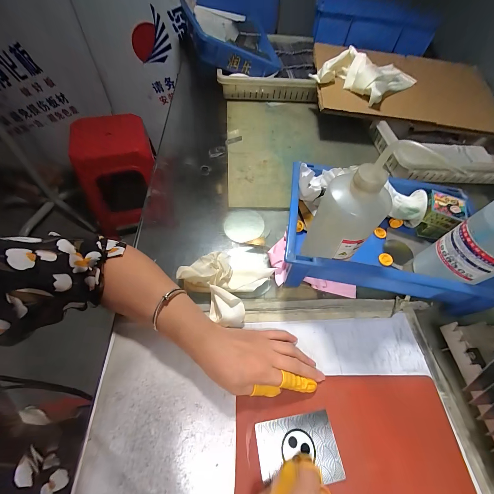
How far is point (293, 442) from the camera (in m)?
0.257
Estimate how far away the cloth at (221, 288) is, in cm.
36.0
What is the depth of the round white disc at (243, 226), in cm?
44.1
